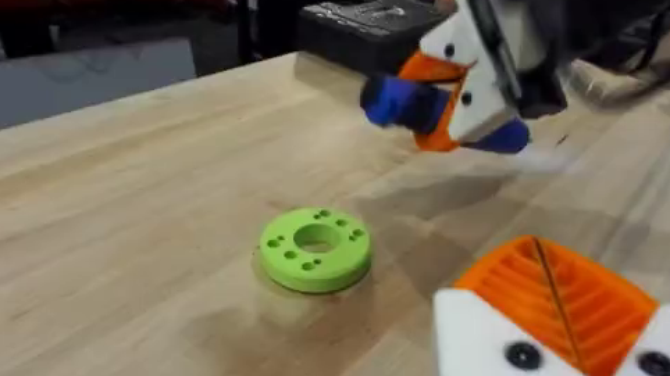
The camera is 0.282 m above the tabletop.
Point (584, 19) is 0.209 m above the tabletop.
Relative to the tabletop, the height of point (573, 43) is 0.195 m.
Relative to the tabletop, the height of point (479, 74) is 0.155 m.
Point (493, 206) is 0.000 m above the tabletop.
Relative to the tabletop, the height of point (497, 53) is 0.174 m.
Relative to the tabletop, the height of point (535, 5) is 0.210 m.
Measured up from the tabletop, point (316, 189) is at 0.000 m.
